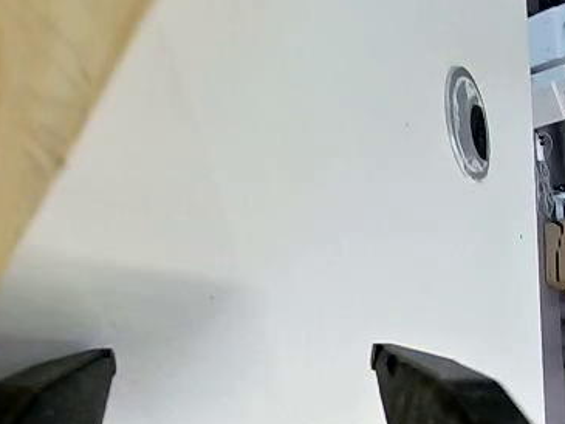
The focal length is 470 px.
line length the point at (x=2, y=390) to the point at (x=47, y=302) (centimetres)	3
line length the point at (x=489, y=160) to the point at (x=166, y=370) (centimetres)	27
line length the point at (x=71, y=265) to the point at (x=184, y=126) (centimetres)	5
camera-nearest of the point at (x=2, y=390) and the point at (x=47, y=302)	point at (x=2, y=390)
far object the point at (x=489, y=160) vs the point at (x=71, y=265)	point at (x=489, y=160)
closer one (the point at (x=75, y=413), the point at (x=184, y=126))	point at (x=75, y=413)
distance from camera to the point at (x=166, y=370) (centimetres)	11
